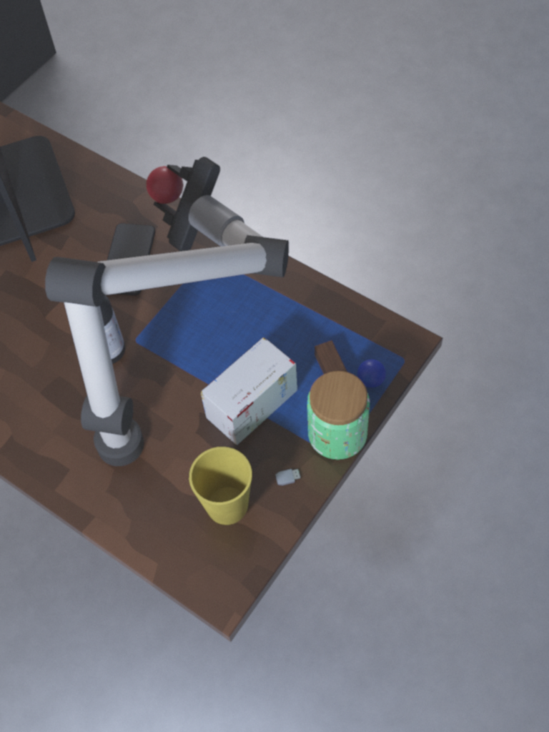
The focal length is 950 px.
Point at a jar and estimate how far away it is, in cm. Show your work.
Location: (338, 414)
Opposite edges: (307, 414), (368, 414)
Apparent size = 368 - 307 = 61 px
Physical size ~ 8.4 cm
Depth = focal length * physical size / apparent size = 950 * 8.4 / 61 = 130.8 cm
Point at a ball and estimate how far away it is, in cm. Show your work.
Location: (164, 185)
Opposite edges: (148, 174), (178, 197)
Apparent size = sqrt((178 - 148)**2 + (197 - 174)**2) = 38 px
Physical size ~ 5.5 cm
Depth = focal length * physical size / apparent size = 950 * 5.5 / 38 = 137.5 cm
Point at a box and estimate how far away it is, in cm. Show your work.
Location: (249, 390)
Opposite edges: (213, 423), (286, 356)
Apparent size = sqrt((286 - 213)**2 + (423 - 356)**2) = 99 px
Physical size ~ 14.9 cm
Depth = focal length * physical size / apparent size = 950 * 14.9 / 99 = 143.0 cm
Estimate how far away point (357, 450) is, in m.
1.382
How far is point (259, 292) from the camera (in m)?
1.549
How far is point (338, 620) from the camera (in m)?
1.912
